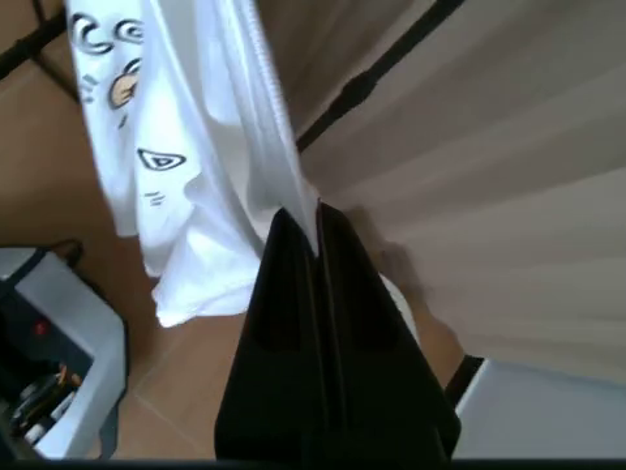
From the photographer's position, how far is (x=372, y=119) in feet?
3.346

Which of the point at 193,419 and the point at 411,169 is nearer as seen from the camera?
the point at 411,169

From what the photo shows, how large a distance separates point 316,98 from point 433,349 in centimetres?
100.3

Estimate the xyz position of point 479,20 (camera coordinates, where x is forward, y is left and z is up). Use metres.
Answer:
(0.681, -0.260, 0.337)

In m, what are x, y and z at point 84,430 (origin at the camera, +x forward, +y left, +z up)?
(0.853, 0.482, -0.413)

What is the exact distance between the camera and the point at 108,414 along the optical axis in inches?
36.02

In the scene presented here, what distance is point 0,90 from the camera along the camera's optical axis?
1105 millimetres

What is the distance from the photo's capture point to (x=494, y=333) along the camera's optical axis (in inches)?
53.79

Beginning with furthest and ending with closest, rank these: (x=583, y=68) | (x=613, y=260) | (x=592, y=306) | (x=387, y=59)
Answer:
1. (x=592, y=306)
2. (x=613, y=260)
3. (x=583, y=68)
4. (x=387, y=59)

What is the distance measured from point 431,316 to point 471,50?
104.4cm

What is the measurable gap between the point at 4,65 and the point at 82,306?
0.742 metres

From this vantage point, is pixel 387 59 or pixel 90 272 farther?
pixel 90 272

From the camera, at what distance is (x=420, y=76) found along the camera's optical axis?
32.79 inches

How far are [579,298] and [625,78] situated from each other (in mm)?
559

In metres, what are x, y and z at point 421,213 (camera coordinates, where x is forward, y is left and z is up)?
(1.085, -0.272, 0.054)

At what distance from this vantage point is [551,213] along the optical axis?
0.804 m

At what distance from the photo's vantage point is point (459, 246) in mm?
1096

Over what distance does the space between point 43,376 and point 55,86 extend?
2.669ft

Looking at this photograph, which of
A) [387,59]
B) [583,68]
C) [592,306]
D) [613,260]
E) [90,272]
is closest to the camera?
[387,59]

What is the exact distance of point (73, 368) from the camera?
89.4 centimetres

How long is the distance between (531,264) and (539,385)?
53.2cm

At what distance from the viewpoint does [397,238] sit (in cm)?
123.2
